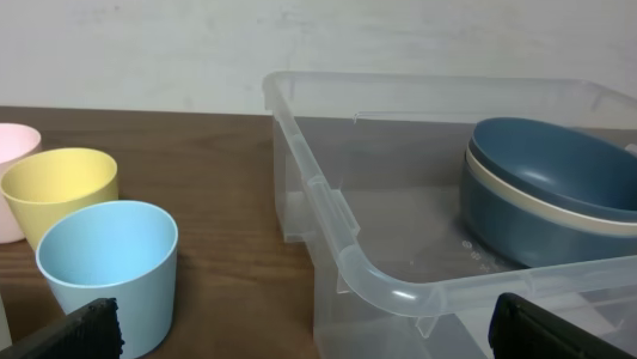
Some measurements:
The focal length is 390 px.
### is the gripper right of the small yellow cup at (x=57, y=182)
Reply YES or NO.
YES.

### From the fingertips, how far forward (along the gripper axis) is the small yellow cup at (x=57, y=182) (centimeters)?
Roughly 20.8 centimeters.

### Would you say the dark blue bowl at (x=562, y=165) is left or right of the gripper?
Right.

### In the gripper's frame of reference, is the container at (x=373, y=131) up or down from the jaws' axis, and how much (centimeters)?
Down: 6.4 centimeters.

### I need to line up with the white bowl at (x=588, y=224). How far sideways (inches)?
Right: 9.1 inches.

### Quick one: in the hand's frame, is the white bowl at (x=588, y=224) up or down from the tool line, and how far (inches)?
Down: 3.7 inches.

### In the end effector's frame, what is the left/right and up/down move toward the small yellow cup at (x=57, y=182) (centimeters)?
Left: 19.5 centimeters / down: 6.8 centimeters.

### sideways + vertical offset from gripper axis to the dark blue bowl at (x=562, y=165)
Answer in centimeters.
Right: 28.6 centimeters / down: 9.8 centimeters.

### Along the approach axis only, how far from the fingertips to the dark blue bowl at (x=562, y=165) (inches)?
Roughly 12.3 inches.

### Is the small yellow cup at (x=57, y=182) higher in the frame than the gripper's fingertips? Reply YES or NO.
YES.

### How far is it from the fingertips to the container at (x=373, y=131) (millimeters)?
Roughly 342 millimeters.

